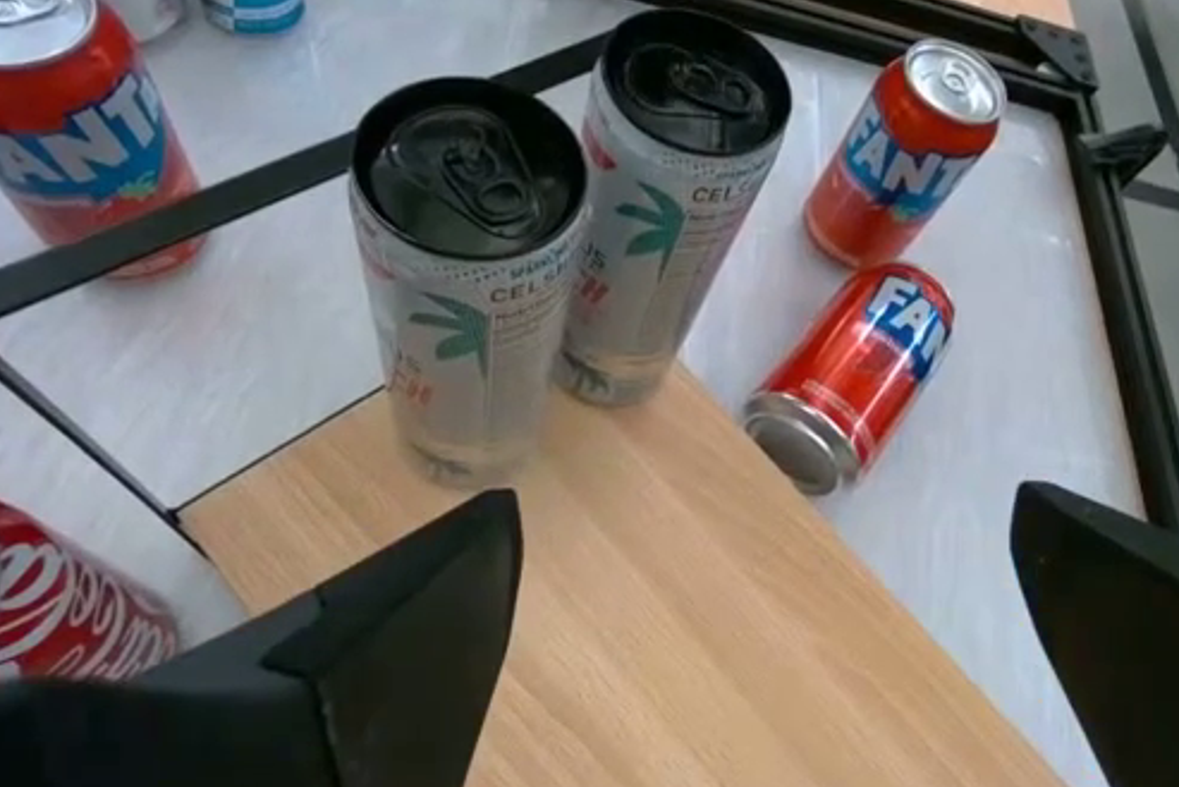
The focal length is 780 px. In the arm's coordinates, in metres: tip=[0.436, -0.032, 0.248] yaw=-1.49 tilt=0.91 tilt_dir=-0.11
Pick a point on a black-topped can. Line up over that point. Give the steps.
Black-topped can: at (467, 178)
Where the gripper would land: (585, 730)
Error right in the image ≈ -0.056 m
Error up in the image ≈ 0.100 m
Image right, in the arm's axes = (cos(yaw), sin(yaw)) = (cos(-1.49), sin(-1.49)) = (0.081, -0.997)
Image up, in the arm's axes = (-sin(yaw), cos(yaw)) = (0.997, 0.081)
Move = error right × image right + error up × image up = -0.056 × (0.081, -0.997) + 0.100 × (0.997, 0.081) = (0.095, 0.064) m
Target = tip + move = (0.436, -0.032) + (0.095, 0.064) = (0.531, 0.032) m
Distance to move = √(0.095² + 0.064²) = 0.115 m
Lined up before the move (within 0.02 m)? 0.115 ≥ 0.02, so no
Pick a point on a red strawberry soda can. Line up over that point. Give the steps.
Red strawberry soda can: at (828, 405)
Where the gripper would land: (585, 730)
Error right in the image ≈ 0.094 m
Error up in the image ≈ 0.134 m
Image right, in the arm's axes = (cos(yaw), sin(yaw)) = (cos(-1.49), sin(-1.49)) = (0.081, -0.997)
Image up, in the arm's axes = (-sin(yaw), cos(yaw)) = (0.997, 0.081)
Move = error right × image right + error up × image up = 0.094 × (0.081, -0.997) + 0.134 × (0.997, 0.081) = (0.141, -0.083) m
Target = tip + move = (0.436, -0.032) + (0.141, -0.083) = (0.577, -0.115) m
Distance to move = √(0.141² + (-0.083)²) = 0.164 m
Lined up before the move (within 0.02 m)? 0.164 ≥ 0.02, so no
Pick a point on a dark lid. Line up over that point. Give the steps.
Dark lid: at (697, 80)
Where the gripper would land: (585, 730)
Error right in the image ≈ -0.001 m
Error up in the image ≈ 0.150 m
Image right, in the arm's axes = (cos(yaw), sin(yaw)) = (cos(-1.49), sin(-1.49)) = (0.081, -0.997)
Image up, in the arm's axes = (-sin(yaw), cos(yaw)) = (0.997, 0.081)
Move = error right × image right + error up × image up = -0.001 × (0.081, -0.997) + 0.150 × (0.997, 0.081) = (0.149, 0.013) m
Target = tip + move = (0.436, -0.032) + (0.149, 0.013) = (0.585, -0.019) m
Distance to move = √(0.149² + 0.013²) = 0.150 m
Lined up before the move (within 0.02 m)? 0.150 ≥ 0.02, so no
